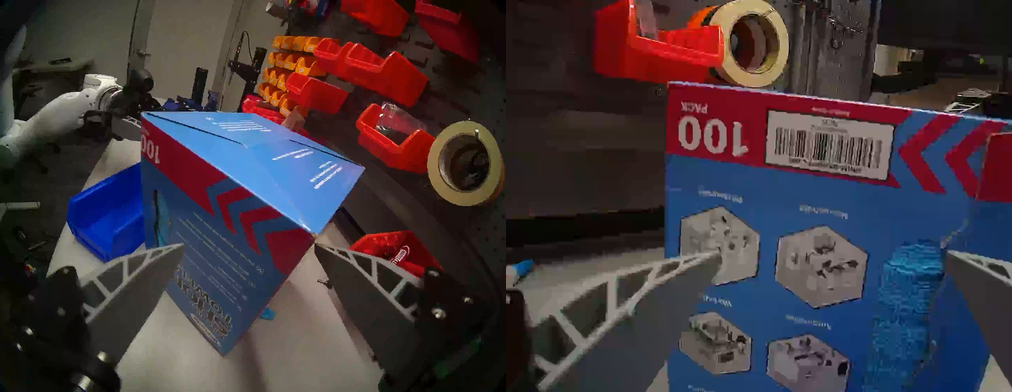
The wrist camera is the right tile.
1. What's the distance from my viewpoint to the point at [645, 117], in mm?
Approx. 506 mm
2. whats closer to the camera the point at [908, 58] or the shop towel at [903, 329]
The shop towel at [903, 329]
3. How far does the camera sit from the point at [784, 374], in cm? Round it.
Approx. 19 cm
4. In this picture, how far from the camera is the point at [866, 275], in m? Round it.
Approx. 0.16 m
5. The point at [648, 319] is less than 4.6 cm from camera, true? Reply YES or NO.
NO
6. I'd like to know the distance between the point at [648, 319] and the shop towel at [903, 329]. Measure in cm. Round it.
Approx. 13 cm
